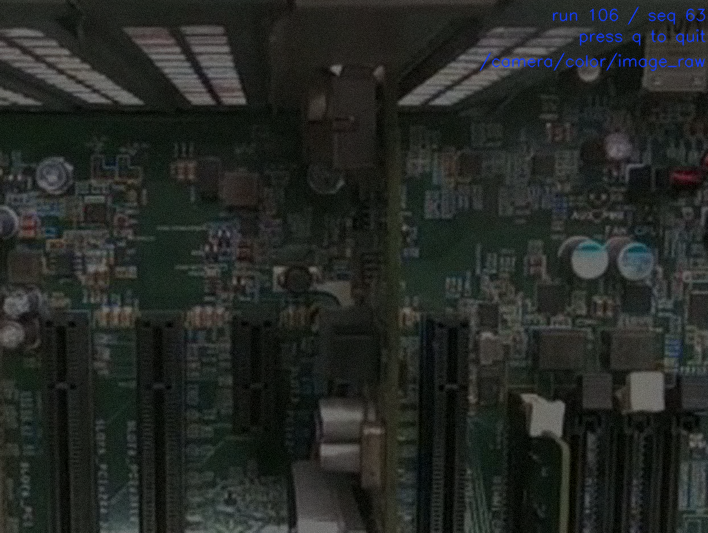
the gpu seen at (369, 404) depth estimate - 149 mm
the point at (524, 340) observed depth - 201 mm
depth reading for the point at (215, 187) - 193 mm
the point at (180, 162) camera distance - 192 mm
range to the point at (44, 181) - 189 mm
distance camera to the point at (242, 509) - 198 mm
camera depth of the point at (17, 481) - 193 mm
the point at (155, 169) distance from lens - 192 mm
